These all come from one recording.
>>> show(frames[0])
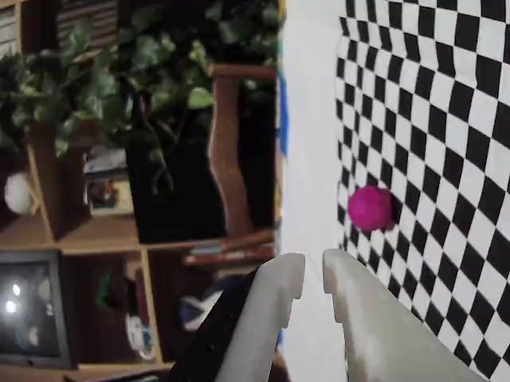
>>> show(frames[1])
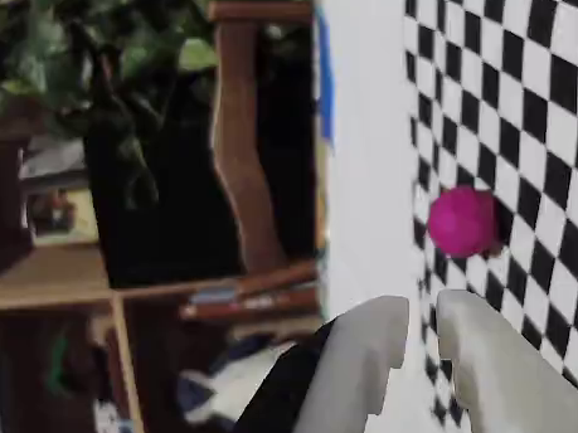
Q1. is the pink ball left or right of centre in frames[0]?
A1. Right.

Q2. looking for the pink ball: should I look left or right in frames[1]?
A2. Right.

